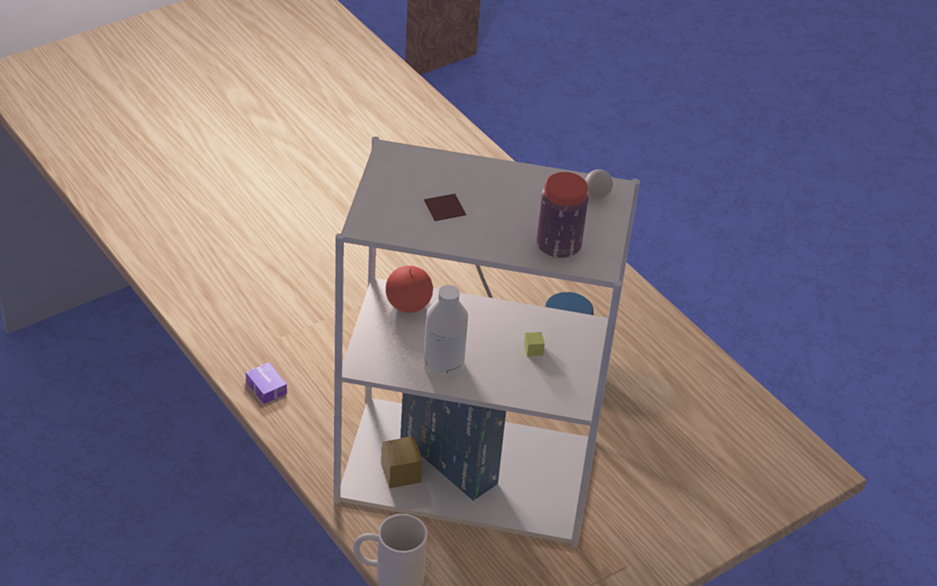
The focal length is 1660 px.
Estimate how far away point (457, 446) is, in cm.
258.0
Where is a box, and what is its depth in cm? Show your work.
Pixel: (266, 383)
Opposite edges: (254, 368), (277, 397)
Apparent size = √((277 - 254)² + (397 - 368)²) = 37 px
Real size ≈ 6.5 cm
Depth = focal length · real size / apparent size = 1660 · 6.5 / 37 = 291.6 cm
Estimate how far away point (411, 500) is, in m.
2.614
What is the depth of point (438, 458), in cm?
264.1
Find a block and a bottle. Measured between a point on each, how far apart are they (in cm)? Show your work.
Block: at (401, 461), depth ≈ 260.1 cm
Bottle: at (446, 335), depth ≈ 236.9 cm
Gap across the image ≈ 21.6 cm
Depth gap = 260.1 - 236.9 = 23.2 cm
Total distance = √(gap across the image² + depth gap²) = √(21.6² + 23.2²) = 31.7 cm
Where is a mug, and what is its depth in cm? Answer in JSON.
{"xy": [397, 551], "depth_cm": 242.3}
